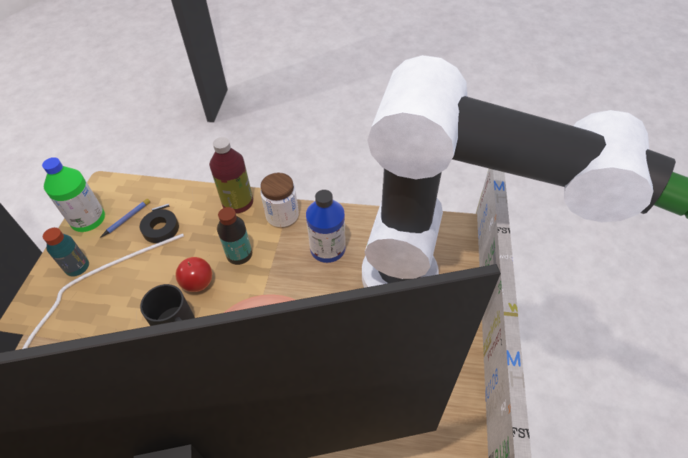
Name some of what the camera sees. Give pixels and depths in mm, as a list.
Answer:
- bottle (326, 227): 884 mm

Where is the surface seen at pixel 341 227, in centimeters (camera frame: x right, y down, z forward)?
(-0.4, -0.3, 90.6)

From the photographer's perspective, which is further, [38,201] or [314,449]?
[38,201]

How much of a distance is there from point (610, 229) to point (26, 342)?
2.04m

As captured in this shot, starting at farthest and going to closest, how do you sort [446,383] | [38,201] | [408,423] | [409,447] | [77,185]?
[38,201] → [77,185] → [409,447] → [408,423] → [446,383]

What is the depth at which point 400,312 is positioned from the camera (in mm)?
372

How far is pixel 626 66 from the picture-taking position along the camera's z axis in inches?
108.28

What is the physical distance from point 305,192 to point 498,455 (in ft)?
5.44

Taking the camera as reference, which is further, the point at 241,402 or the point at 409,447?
the point at 409,447

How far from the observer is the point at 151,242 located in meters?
1.00

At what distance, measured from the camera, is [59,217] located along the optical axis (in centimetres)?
218.1

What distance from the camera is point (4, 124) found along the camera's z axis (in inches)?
100.75

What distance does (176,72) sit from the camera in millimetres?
2798

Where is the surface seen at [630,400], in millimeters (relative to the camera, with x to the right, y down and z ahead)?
(929, 557, 1661)

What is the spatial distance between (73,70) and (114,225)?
2.26m

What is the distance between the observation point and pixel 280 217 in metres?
0.99

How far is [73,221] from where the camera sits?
1.00m

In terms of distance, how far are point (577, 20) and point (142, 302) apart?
10.186ft
